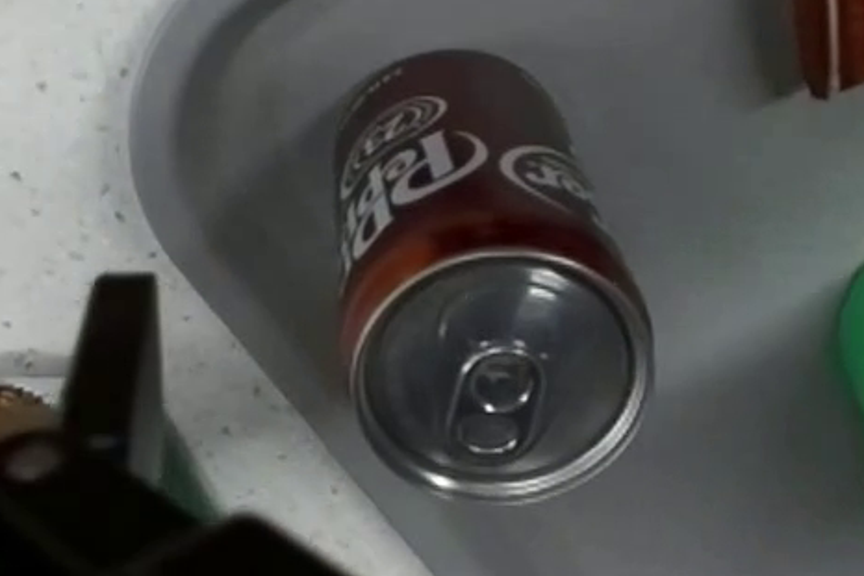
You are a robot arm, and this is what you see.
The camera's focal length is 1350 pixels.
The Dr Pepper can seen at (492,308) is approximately 5 cm in width.
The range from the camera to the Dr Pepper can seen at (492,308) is 24 cm.
